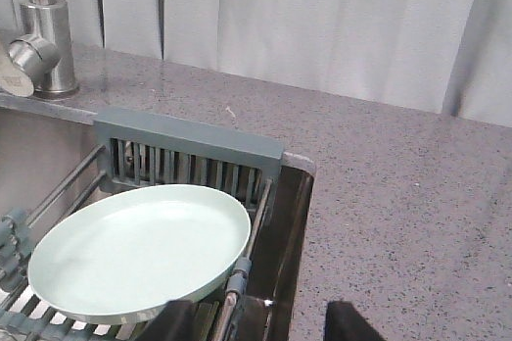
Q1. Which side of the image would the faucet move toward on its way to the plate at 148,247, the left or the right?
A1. right

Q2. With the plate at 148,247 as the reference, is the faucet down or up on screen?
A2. up

